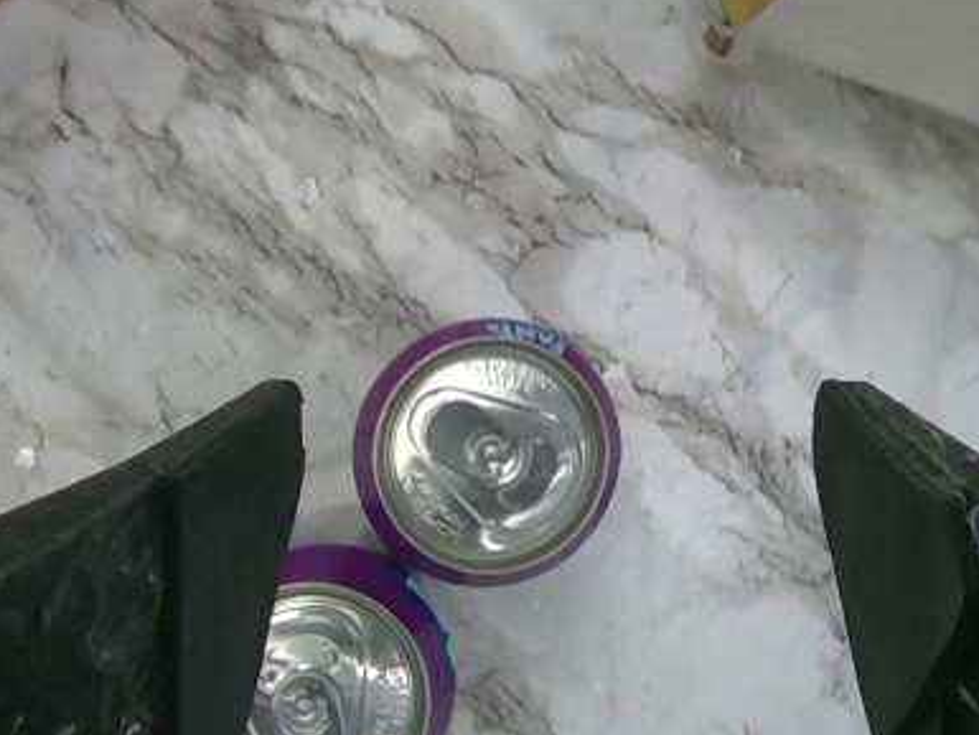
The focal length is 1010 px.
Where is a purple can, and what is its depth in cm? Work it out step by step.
Position in the image: (489, 441)
Edge pixels: (354, 451), (619, 451)
Size in pixels = 619 - 354 = 265 px
Actual size ≈ 6.1 cm
Distance from the camera = focal length × actual size / size in pixels = 1010 × 6.1 / 265 = 23.2 cm
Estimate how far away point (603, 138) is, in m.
0.36
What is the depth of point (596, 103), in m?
0.36
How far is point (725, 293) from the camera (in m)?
0.36
